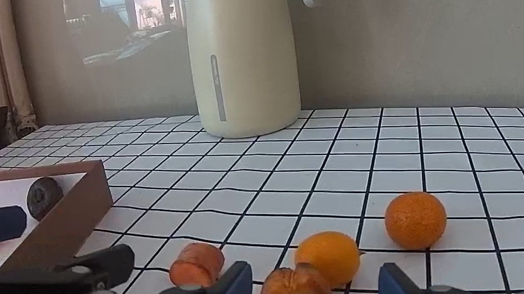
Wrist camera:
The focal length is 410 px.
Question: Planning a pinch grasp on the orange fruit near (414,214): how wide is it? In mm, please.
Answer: 39 millimetres

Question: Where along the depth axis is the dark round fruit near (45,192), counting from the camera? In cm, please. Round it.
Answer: 32 centimetres

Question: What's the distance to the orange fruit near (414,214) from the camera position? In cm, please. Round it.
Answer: 24 centimetres

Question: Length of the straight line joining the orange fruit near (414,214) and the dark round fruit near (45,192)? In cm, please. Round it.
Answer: 32 centimetres

